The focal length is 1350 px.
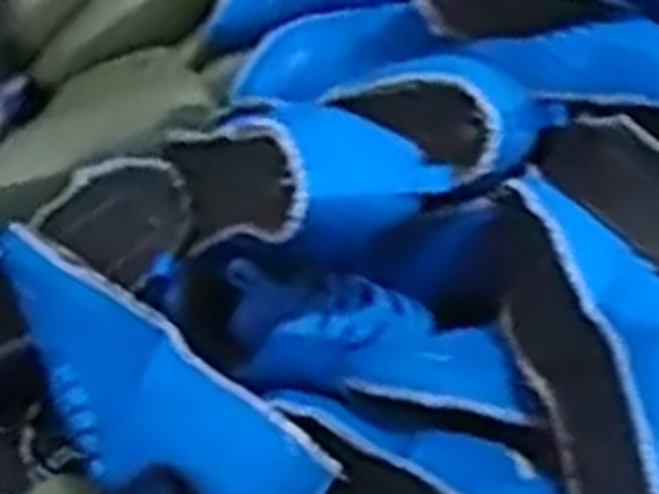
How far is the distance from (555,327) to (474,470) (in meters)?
0.077

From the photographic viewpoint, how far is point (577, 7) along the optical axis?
0.860 metres

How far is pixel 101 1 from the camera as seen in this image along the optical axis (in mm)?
830

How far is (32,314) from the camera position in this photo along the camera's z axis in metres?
0.672

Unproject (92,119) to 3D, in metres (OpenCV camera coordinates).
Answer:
(-0.142, -0.077, 0.818)

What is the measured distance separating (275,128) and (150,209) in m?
0.143

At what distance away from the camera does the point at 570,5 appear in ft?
2.802

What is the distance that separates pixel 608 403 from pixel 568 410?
29mm

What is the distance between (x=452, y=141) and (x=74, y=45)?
267 millimetres

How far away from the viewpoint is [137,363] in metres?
0.644

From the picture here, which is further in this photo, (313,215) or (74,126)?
(74,126)

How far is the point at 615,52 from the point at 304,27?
0.194 meters

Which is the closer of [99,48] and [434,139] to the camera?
[434,139]

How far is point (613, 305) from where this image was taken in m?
0.597

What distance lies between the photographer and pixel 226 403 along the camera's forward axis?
24.37 inches

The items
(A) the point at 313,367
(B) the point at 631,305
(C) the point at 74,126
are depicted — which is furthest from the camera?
(C) the point at 74,126

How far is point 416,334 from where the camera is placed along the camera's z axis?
27.06 inches

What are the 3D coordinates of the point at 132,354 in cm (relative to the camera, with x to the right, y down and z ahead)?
(-9.4, 5.1, 64.7)

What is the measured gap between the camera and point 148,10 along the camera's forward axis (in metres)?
0.834

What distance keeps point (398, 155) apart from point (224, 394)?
13.8 centimetres

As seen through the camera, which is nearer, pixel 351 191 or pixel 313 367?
pixel 351 191

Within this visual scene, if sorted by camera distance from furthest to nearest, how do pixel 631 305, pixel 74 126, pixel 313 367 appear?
pixel 74 126
pixel 313 367
pixel 631 305

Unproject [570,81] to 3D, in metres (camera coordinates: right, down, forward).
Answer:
(0.148, -0.101, 0.823)
